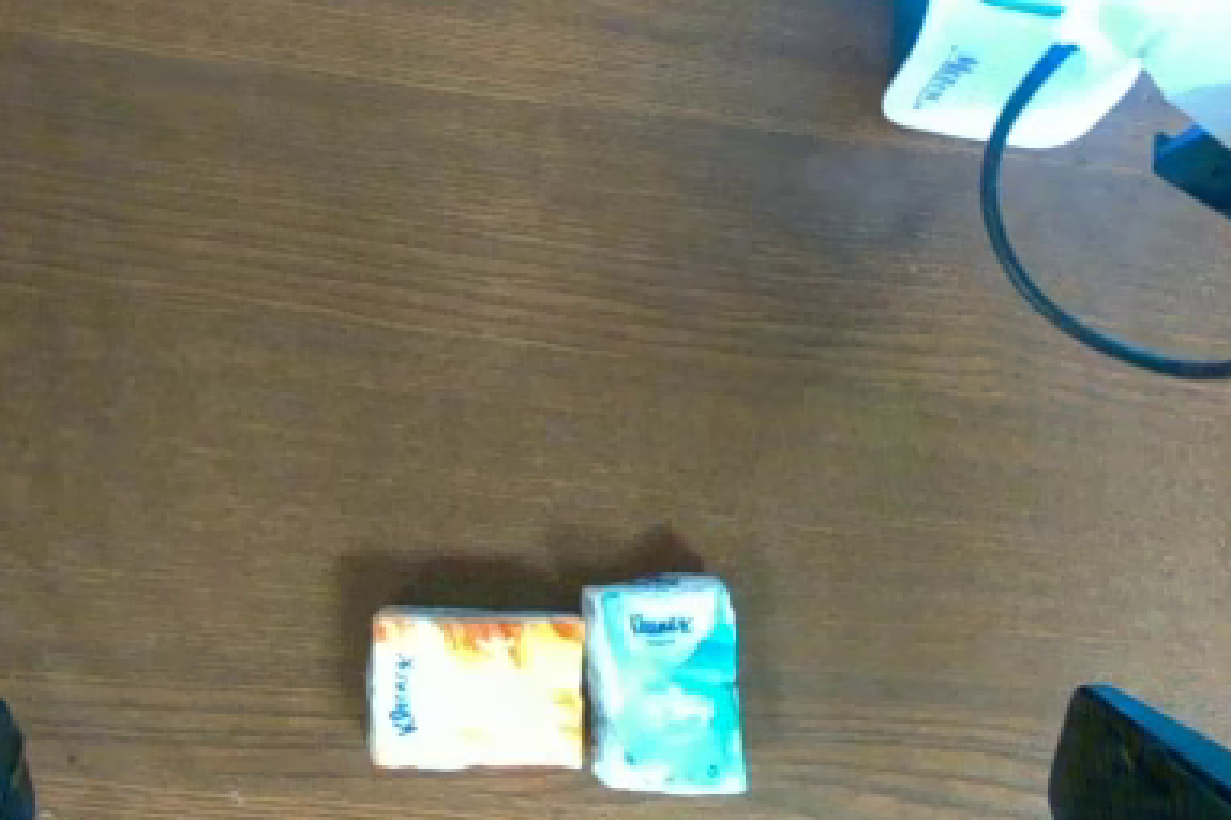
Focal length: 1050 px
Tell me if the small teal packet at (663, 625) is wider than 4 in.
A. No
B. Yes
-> A.
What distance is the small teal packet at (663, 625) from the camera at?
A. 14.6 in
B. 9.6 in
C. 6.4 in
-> A.
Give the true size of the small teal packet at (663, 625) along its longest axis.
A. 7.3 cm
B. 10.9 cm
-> A.
